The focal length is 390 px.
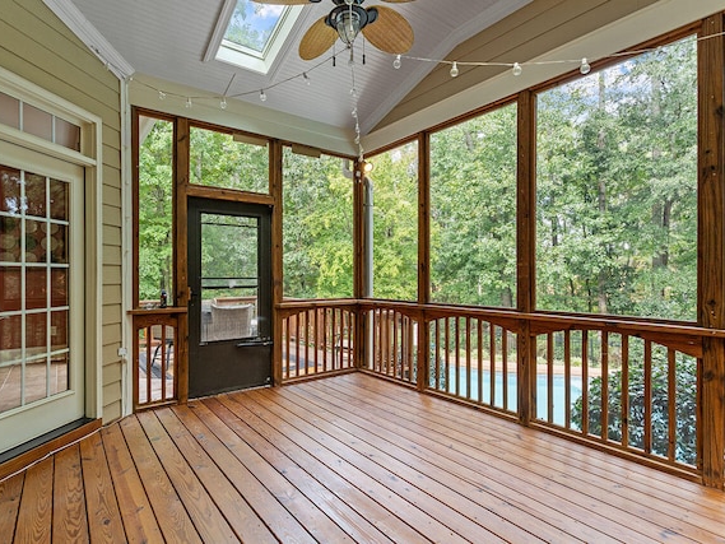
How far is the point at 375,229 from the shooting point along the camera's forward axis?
499 cm

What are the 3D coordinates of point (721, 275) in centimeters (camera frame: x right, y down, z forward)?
(204, 2, 230)

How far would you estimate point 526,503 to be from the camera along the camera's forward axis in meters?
2.09

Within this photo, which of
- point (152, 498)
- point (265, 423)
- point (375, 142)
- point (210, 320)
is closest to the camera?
point (152, 498)

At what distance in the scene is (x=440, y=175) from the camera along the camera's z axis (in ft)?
13.3

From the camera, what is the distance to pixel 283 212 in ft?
14.4

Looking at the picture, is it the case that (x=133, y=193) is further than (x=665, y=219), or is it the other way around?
(x=133, y=193)

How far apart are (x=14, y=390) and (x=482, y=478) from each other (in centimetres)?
300

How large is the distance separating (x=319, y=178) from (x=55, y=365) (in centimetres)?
328

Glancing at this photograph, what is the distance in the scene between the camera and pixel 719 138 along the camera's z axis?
230cm

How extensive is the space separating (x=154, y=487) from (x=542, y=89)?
3.84 meters

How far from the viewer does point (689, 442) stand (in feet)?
8.02

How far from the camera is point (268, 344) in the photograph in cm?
424

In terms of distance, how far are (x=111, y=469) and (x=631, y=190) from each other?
382cm

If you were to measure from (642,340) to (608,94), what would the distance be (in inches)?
67.8

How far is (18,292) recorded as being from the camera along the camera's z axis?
2.51m

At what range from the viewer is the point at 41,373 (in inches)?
104

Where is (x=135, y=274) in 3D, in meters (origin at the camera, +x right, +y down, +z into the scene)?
(-1.99, 0.02, 3.39)

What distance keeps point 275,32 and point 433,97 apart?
1626mm

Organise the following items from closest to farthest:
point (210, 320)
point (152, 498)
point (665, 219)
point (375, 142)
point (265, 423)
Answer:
point (152, 498) → point (665, 219) → point (265, 423) → point (210, 320) → point (375, 142)

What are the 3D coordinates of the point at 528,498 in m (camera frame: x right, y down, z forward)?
(0.89, 1.22, 2.13)

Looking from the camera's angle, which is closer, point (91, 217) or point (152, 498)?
point (152, 498)
